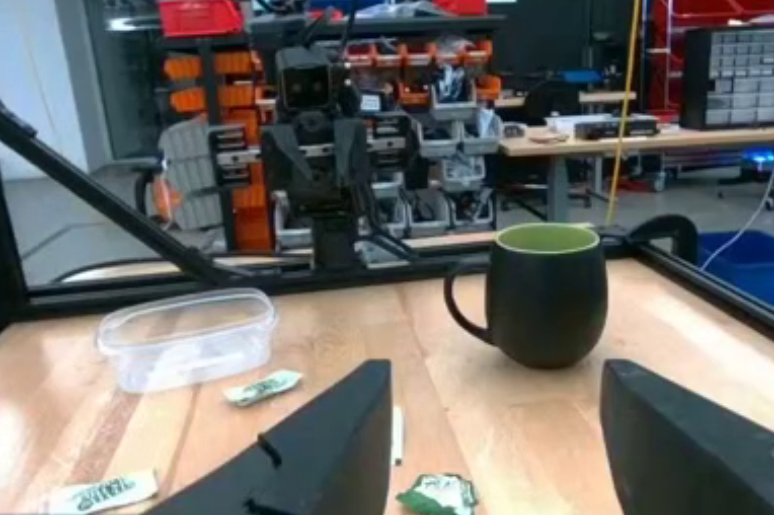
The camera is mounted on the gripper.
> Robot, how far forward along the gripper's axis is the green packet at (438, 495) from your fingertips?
216 millimeters
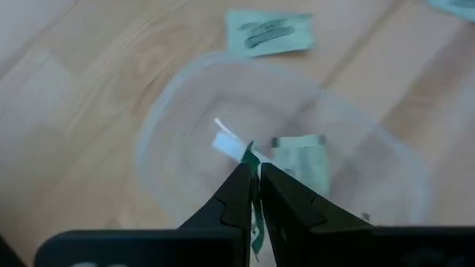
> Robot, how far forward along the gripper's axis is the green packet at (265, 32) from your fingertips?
104 millimeters
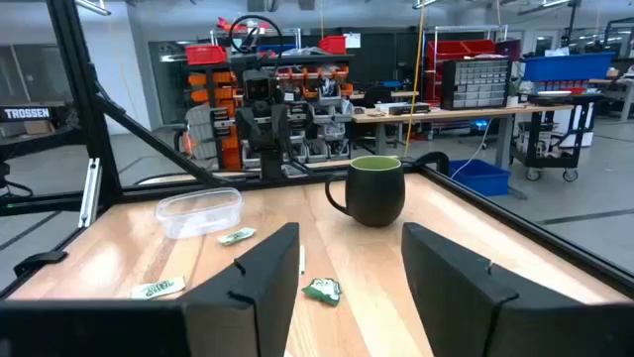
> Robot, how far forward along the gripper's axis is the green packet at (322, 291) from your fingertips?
212 millimeters
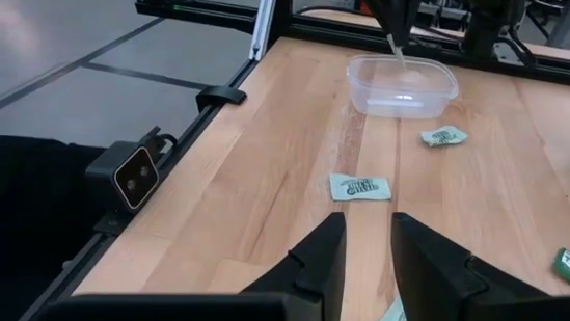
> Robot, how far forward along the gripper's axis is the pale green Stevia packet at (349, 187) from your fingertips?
219 millimeters
